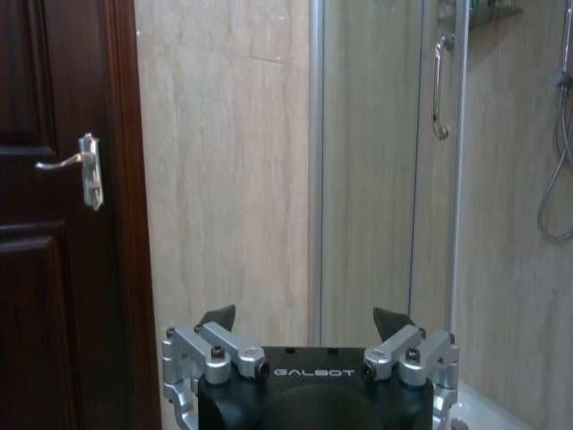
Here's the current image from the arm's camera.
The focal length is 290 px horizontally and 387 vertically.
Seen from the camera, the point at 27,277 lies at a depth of 696 mm.
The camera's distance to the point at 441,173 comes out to 618 mm.
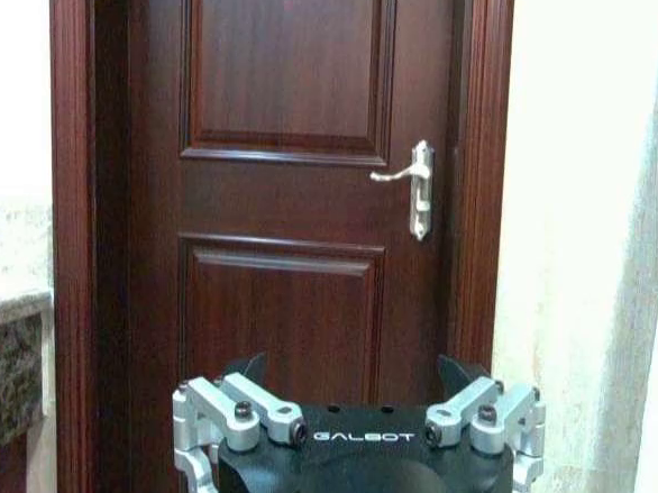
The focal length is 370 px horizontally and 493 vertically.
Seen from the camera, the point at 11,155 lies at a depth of 693 mm.
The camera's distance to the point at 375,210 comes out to 724 mm.
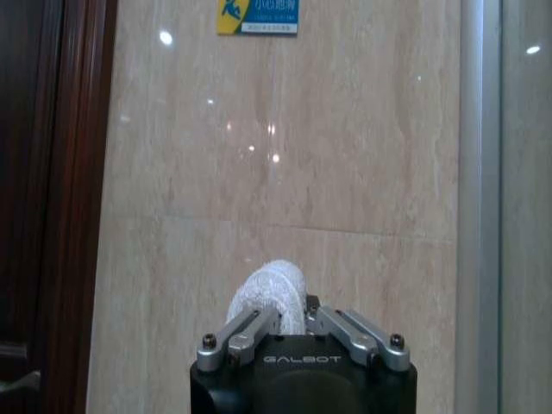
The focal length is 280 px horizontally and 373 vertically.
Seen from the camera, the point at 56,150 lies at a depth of 499 mm.
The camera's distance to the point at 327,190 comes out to 374 mm.
